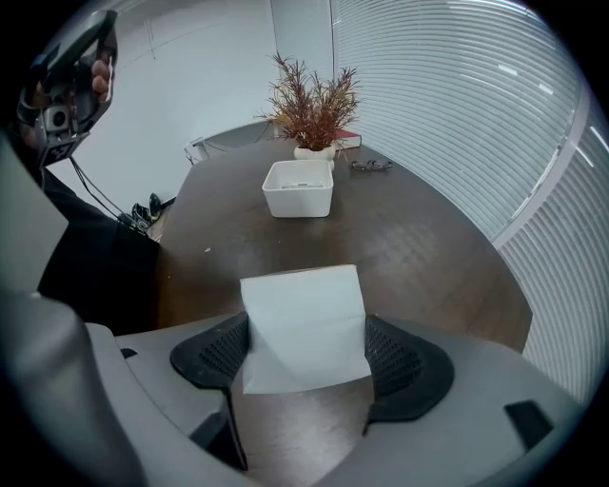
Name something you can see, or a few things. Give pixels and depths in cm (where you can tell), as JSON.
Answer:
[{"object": "dry brown plant", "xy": [312, 104]}, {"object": "square white holder", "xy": [298, 186]}, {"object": "tissue", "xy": [302, 324], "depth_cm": 8.2}]

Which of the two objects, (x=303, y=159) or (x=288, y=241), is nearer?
(x=288, y=241)

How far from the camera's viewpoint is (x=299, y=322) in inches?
3.25

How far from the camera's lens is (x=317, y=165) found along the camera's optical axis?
308 mm

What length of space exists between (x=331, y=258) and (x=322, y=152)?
0.253 m

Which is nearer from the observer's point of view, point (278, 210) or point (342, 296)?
point (342, 296)

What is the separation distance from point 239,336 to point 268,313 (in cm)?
2.3

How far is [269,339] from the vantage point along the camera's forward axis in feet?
0.263

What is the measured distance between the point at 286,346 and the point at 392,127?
2.570ft

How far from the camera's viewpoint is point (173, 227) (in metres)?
0.302

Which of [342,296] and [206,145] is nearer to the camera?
[342,296]

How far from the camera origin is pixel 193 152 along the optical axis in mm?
1332

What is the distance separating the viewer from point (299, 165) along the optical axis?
309 mm

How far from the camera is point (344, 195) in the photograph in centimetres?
31.6

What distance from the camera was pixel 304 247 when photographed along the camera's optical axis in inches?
9.30

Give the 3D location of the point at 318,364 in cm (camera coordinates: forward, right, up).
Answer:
(7.4, 0.9, -7.7)

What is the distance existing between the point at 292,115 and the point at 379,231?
0.297 m

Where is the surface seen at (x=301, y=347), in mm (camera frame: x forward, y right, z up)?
(78, -2, -66)
